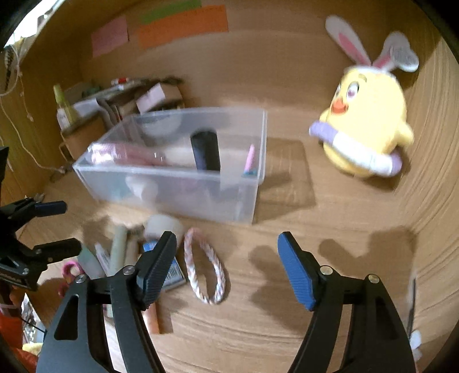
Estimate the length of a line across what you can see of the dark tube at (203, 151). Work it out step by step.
Actual size ≈ 2.5 cm
Opposite edges: (193, 153), (218, 150)
Size in pixels = √((218 - 193)² + (153 - 150)²) = 25 px
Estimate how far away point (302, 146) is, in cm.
30.3
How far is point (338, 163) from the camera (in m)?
0.223
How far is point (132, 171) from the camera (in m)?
0.164
